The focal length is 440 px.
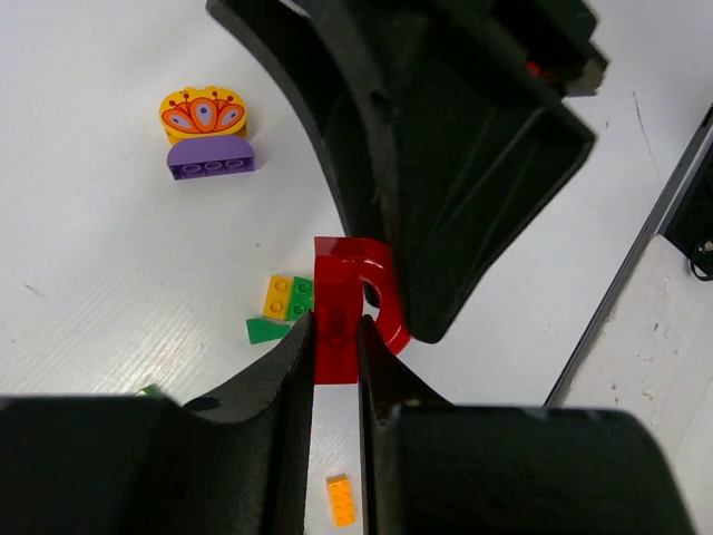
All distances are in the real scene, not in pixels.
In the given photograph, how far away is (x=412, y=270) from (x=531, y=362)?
0.31 metres

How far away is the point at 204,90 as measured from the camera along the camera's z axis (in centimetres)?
32.9

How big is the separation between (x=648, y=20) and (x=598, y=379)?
41.0 cm

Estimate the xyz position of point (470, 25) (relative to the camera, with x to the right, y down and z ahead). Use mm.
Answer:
(26, -55, 96)

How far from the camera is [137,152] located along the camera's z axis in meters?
0.34

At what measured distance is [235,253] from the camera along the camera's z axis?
1.134 feet

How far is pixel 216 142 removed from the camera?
0.33 meters

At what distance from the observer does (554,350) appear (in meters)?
0.40

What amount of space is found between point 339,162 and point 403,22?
0.05 m

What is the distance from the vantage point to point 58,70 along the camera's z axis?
337 mm

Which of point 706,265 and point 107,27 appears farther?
point 706,265

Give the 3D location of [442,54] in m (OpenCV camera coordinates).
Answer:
(0.022, -0.054, 0.109)

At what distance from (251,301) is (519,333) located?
0.777 feet

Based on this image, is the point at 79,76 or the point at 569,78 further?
the point at 79,76

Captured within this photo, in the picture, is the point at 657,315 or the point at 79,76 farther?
the point at 657,315

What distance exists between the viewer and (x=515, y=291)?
39.7 centimetres

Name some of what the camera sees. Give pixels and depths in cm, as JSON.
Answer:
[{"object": "purple brick", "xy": [211, 157], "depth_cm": 32.2}, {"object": "small orange brick", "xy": [340, 499], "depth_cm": 32.8}, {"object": "yellow-green brick", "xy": [287, 297], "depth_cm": 32.9}]

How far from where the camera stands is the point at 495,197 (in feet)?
0.43
